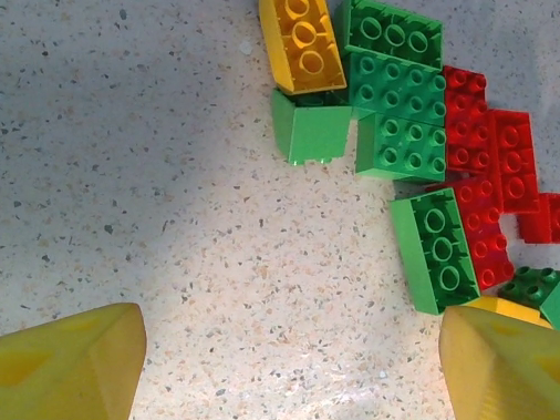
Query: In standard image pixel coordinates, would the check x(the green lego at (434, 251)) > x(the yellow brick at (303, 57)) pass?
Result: Yes
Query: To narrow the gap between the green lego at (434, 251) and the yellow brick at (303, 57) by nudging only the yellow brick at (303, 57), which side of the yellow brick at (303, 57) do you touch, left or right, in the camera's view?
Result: Left
